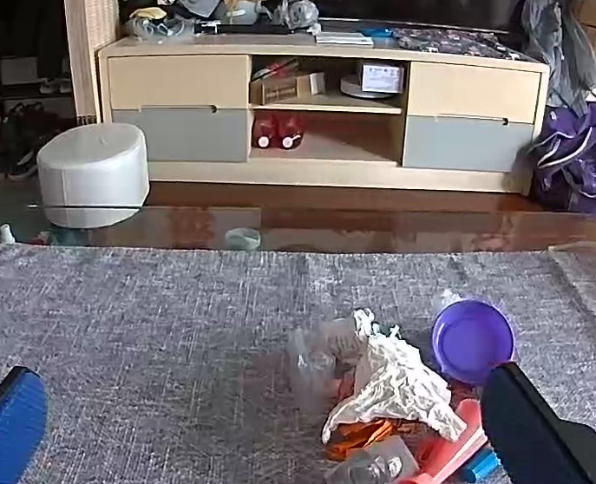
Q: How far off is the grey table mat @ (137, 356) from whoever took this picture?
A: 45.2 cm
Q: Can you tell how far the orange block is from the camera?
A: not in the image
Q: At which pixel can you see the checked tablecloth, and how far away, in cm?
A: not in this picture
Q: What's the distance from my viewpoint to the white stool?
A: 129.1 cm
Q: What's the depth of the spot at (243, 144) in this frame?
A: 169.7 cm
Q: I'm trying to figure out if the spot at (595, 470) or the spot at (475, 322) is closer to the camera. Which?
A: the spot at (595, 470)
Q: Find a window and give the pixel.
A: window not found
